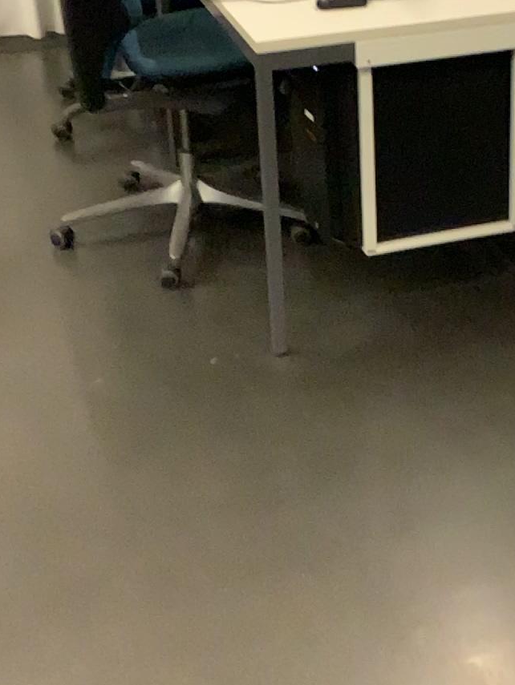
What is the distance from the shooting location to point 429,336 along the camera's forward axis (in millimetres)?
2894

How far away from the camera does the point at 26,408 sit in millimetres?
2750

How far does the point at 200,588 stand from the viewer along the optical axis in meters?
2.24

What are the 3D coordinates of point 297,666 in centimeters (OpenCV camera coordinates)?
(6, 50, 207)

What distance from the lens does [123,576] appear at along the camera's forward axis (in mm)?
2281

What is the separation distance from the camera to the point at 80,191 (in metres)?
3.69

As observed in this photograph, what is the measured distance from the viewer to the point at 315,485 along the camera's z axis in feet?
8.07

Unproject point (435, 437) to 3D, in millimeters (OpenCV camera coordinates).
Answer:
(353, 189, 2561)

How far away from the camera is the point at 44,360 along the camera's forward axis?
2.91 m

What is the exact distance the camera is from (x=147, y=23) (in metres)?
3.09

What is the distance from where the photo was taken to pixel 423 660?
2051 mm

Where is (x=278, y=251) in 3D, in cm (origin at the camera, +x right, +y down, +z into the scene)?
(5, -22, 319)
